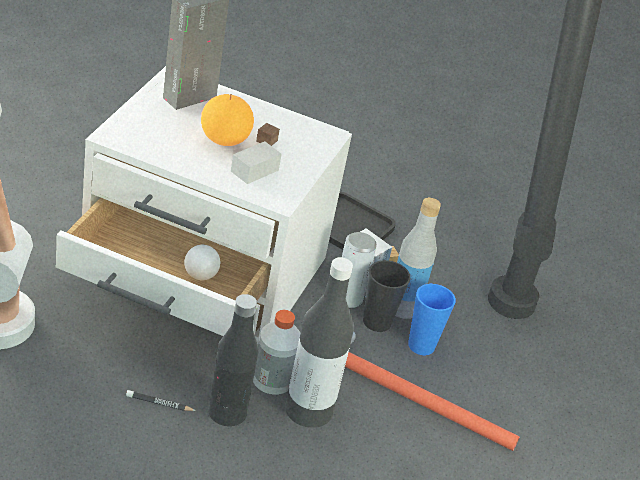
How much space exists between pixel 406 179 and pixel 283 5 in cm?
70.0

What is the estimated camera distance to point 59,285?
6.640 ft

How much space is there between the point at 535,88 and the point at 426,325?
3.265ft

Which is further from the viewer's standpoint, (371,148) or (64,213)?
(371,148)

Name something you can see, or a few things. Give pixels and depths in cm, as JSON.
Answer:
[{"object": "pencil", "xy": [158, 401], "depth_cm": 185.0}]

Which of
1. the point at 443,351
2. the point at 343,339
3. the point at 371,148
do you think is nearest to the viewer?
the point at 343,339

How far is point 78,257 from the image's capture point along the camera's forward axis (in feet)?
6.141

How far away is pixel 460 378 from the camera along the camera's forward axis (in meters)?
2.007

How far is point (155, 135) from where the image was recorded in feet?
6.324

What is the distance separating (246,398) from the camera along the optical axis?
1.821 m

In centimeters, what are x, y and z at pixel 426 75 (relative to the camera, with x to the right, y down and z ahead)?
(24.2, -37.4, 275.6)

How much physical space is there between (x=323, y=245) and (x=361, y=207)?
0.212m

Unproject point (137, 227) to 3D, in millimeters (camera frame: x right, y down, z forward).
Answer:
(-303, -21, 2010)

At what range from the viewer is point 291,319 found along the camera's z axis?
1.846 meters

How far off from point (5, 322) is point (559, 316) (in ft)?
3.159

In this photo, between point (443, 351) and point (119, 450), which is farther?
point (443, 351)

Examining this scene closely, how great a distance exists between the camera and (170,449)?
1790mm

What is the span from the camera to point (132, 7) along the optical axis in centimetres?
277.8
